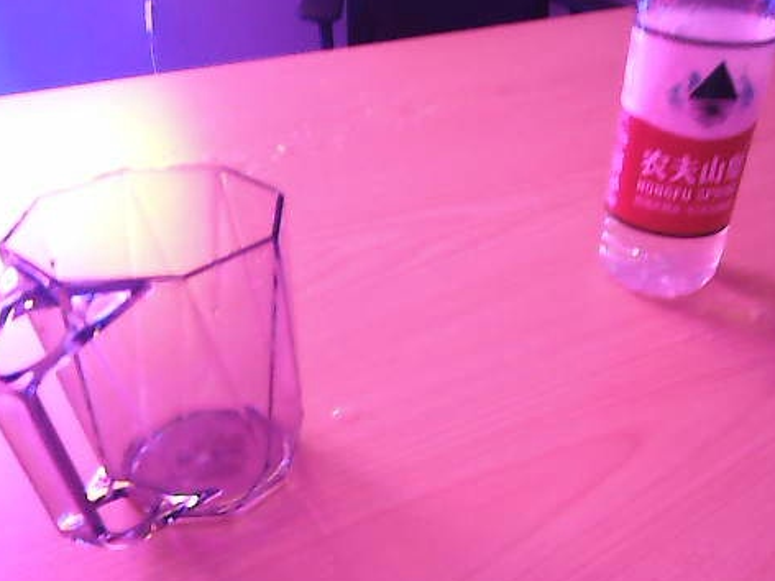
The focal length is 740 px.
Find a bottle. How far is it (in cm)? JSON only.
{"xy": [708, 25], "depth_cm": 30.0}
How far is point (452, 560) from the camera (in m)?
0.252
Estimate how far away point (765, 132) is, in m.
0.595
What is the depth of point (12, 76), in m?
1.496
